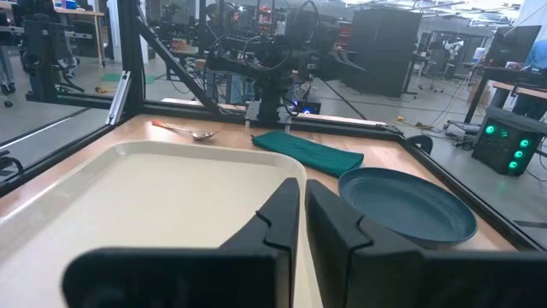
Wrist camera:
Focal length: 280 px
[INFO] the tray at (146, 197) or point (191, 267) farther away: The tray at (146, 197)
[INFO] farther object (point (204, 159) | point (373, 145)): Point (373, 145)
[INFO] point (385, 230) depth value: 3 in
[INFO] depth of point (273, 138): 27 in
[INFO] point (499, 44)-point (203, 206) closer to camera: Point (203, 206)
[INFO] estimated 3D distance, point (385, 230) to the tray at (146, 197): 16 in
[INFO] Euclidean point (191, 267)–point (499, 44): 191 in
